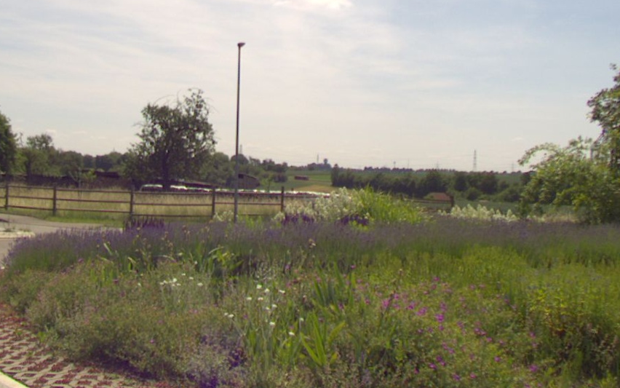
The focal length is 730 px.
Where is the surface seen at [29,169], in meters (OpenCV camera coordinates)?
(-25.83, -2.02, 63.80)

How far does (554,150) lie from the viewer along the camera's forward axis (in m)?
11.9

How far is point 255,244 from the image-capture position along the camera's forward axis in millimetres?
7385

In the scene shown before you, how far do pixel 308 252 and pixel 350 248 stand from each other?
1.33ft

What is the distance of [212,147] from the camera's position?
5143cm

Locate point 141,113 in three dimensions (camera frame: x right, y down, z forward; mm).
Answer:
(-11836, -5406, 49548)

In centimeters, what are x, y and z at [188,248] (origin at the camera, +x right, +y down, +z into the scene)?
(-125, 54, 734)

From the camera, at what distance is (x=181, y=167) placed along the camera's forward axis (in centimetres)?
5128

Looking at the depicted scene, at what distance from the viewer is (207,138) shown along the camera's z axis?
165 ft

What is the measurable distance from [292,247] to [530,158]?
6.38 meters

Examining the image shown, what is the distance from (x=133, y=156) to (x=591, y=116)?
4123 centimetres

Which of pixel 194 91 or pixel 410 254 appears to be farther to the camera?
pixel 194 91

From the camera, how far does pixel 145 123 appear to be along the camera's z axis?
164 feet

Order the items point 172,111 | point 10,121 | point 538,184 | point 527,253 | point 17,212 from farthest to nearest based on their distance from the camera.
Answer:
point 10,121 > point 172,111 > point 17,212 > point 538,184 > point 527,253

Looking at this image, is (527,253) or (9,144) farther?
(9,144)

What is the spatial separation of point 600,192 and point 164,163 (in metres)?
42.9

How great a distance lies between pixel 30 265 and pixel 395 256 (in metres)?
9.84

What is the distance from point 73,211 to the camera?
1320 inches

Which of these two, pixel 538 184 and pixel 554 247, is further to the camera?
pixel 538 184

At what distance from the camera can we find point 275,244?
732 cm

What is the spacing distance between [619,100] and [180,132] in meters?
41.4

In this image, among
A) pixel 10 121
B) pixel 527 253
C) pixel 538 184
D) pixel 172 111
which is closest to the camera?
pixel 527 253

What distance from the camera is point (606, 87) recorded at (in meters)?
12.3
